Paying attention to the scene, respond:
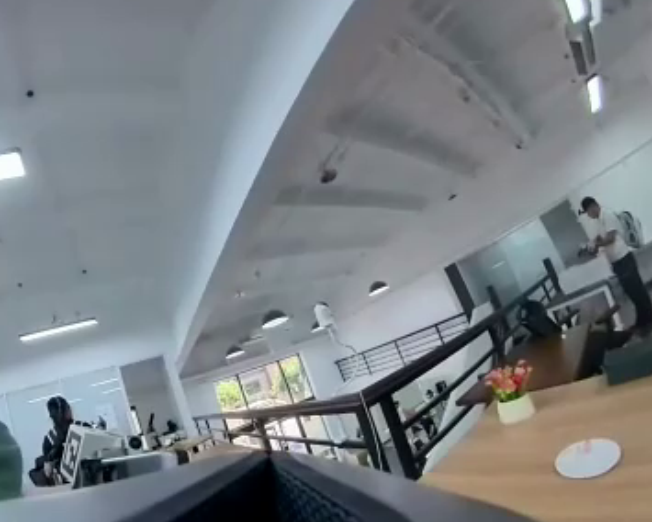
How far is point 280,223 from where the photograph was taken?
4.92 metres

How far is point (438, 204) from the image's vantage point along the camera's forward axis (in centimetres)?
710.1

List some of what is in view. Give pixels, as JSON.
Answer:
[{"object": "black railing", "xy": [450, 364]}]

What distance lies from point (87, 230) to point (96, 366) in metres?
2.67

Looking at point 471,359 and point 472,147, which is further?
point 472,147

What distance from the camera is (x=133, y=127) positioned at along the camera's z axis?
2204 millimetres

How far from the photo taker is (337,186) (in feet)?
15.61

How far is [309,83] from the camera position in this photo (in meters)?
1.04

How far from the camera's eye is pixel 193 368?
6765mm

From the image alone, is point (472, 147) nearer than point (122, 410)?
No

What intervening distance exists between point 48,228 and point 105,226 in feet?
2.45

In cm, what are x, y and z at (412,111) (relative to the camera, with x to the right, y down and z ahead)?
(119.2, -203.9, 369.8)

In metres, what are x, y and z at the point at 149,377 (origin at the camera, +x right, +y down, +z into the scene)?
(-3.558, 2.273, 4.520)

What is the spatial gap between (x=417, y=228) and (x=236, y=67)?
672.8 centimetres

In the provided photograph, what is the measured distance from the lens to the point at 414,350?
25.657 feet

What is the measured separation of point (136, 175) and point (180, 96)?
1080mm

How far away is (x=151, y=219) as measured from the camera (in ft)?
11.15

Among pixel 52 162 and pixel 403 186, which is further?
pixel 403 186
